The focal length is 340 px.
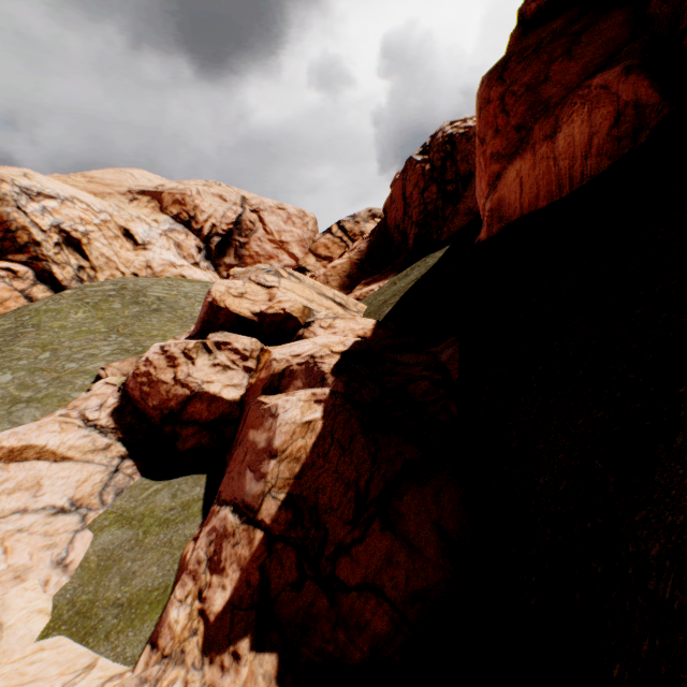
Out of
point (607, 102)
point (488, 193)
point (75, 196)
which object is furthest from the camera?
point (75, 196)

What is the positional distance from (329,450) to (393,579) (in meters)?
3.01

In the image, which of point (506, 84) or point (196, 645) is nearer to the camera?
point (196, 645)

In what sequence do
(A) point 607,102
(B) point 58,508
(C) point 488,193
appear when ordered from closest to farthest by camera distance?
(A) point 607,102
(B) point 58,508
(C) point 488,193

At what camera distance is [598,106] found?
973 centimetres

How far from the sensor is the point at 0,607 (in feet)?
27.4

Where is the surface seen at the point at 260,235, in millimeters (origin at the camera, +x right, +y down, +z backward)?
(-14584, -18912, -60219)

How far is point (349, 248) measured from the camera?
1754 inches

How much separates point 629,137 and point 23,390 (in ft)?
89.0

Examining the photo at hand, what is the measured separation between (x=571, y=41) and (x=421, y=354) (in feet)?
36.0

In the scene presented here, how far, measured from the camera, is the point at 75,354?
21891mm

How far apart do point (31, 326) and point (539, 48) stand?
34.2 metres

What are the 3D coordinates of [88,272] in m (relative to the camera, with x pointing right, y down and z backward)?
(-27.25, -7.63, -36.72)

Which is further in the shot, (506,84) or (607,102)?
(506,84)

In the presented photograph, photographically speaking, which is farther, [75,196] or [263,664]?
[75,196]

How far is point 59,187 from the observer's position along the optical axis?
3731 centimetres

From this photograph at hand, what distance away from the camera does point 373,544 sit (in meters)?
6.97

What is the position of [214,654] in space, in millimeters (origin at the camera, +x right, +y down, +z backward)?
(-2445, 5873, -6492)

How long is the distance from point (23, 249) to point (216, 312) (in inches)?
1144

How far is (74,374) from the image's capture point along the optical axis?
19500mm

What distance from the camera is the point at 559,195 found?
11297 mm

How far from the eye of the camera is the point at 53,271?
32906mm

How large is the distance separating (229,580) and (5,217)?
40.7 metres
